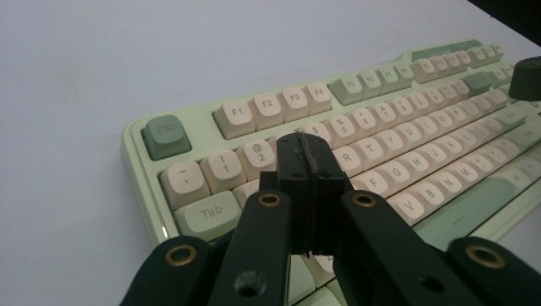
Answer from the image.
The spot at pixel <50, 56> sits 0.20 m from the camera.
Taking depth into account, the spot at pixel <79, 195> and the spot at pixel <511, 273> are 0.17 m apart.
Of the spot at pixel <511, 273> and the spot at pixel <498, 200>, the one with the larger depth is the spot at pixel <498, 200>.
